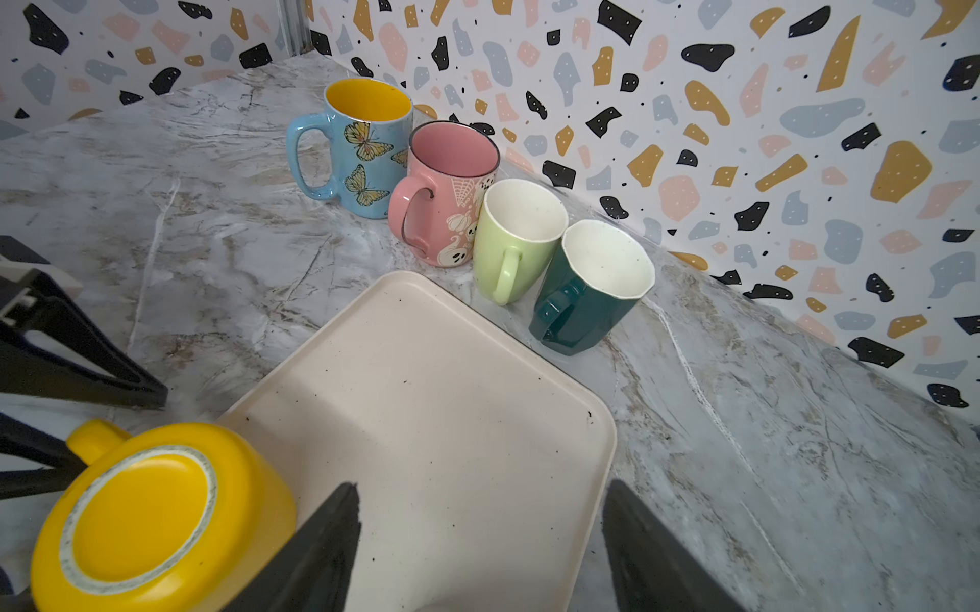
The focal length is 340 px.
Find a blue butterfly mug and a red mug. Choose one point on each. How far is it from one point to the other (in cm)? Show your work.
Blue butterfly mug: at (379, 103), depth ~ 38.0 cm
Red mug: at (454, 158), depth ~ 36.6 cm
Difference in the image plane ~ 10.5 cm
Depth difference = 38.0 - 36.6 = 1.4 cm
Straight-line distance = sqrt(difference in the image plane**2 + depth difference**2) = sqrt(10.5**2 + 1.4**2) = 10.6 cm
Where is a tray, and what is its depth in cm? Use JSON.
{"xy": [413, 404], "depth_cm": 29.7}
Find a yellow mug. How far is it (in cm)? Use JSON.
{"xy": [175, 517], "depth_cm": 16.0}
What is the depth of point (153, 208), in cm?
35.6
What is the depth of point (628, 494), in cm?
8.5
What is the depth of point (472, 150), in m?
0.356
